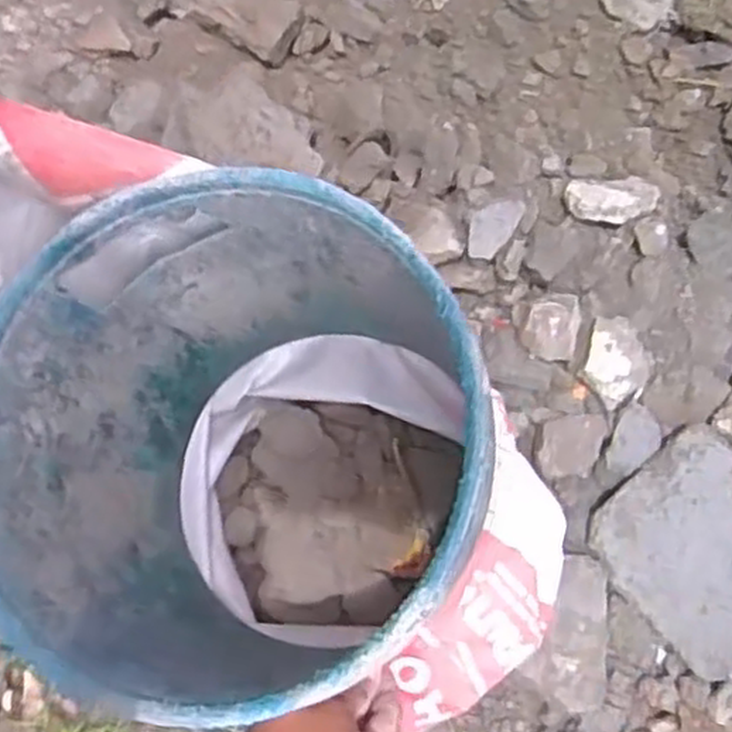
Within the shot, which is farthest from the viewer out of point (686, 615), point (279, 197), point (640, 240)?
point (640, 240)

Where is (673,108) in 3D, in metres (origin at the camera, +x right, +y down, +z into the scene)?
(0.402, -0.338, 1.140)

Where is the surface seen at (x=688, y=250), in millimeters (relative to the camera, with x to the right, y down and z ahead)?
(348, -124, 937)

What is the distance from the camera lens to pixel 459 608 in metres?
0.715

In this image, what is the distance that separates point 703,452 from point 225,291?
0.499 meters

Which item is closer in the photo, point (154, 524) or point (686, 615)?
point (154, 524)

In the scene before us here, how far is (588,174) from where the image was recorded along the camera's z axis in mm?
992

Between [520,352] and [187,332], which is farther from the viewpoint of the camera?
[520,352]

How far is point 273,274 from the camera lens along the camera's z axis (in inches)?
25.55

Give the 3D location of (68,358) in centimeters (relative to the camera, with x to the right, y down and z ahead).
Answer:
(-20.0, -0.5, 60.0)

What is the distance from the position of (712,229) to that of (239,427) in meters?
0.529

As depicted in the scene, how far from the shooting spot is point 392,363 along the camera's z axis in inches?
30.20

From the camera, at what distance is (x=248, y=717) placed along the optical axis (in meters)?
0.439

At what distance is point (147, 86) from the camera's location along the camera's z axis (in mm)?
1079

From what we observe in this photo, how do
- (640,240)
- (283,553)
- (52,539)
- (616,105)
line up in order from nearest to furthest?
1. (52,539)
2. (283,553)
3. (640,240)
4. (616,105)

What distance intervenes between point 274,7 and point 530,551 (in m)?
0.746

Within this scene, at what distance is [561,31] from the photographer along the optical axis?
46.04 inches

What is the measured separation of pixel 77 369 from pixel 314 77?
65.1 centimetres

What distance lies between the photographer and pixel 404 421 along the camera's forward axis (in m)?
0.746

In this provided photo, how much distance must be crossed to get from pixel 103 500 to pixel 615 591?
50.9 centimetres

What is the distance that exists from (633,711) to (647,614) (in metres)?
0.095

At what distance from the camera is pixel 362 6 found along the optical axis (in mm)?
1185
